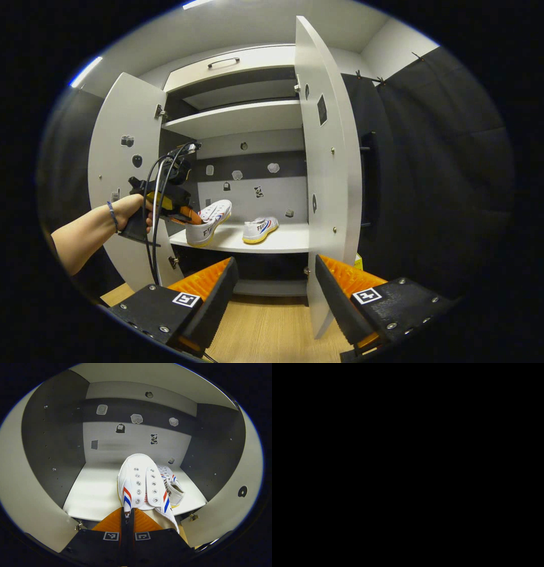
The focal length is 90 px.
Q1. Looking from the camera, how much further away is the surface at 203,448 than the surface at 99,414?
A1. around 4.9 cm

Q2. Looking from the camera, how much further away is the surface at 88,442 than the surface at 143,467?
A2. around 14.0 cm

Q3. Looking from the camera, how much further away is the surface at 91,447 than the surface at 107,406?
A3. around 8.6 cm

Q4. Estimate the distance between the camera and the surface at 151,428.
A4. around 32.0 cm

